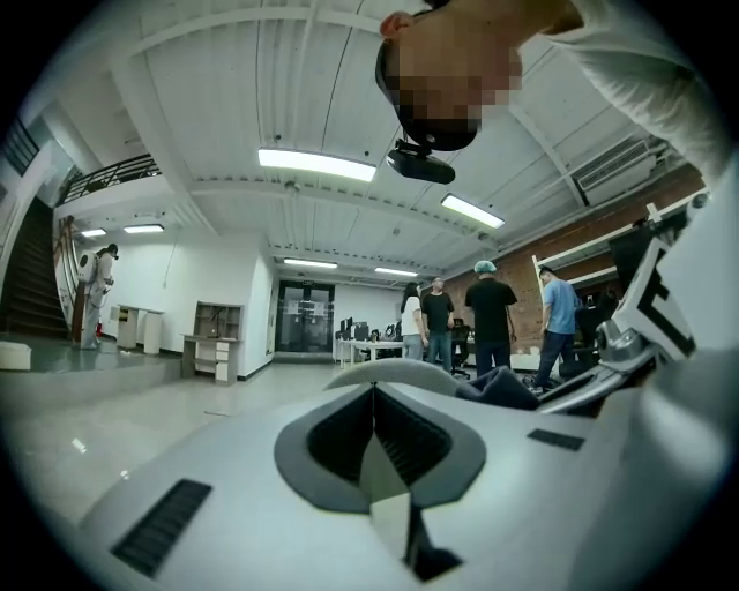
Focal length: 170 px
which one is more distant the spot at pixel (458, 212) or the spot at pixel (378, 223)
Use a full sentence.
Comparing the spot at pixel (458, 212) with the spot at pixel (378, 223), the object at greater depth is the spot at pixel (378, 223).
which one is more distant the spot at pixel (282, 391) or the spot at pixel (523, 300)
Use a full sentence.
Comparing the spot at pixel (282, 391) with the spot at pixel (523, 300), the object at greater depth is the spot at pixel (523, 300).
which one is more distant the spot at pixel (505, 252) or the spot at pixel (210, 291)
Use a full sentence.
Comparing the spot at pixel (505, 252) with the spot at pixel (210, 291), the object at greater depth is the spot at pixel (505, 252).
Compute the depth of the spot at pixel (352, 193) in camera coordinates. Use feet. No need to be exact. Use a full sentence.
Seen from the camera, the spot at pixel (352, 193) lies at a depth of 8 feet.
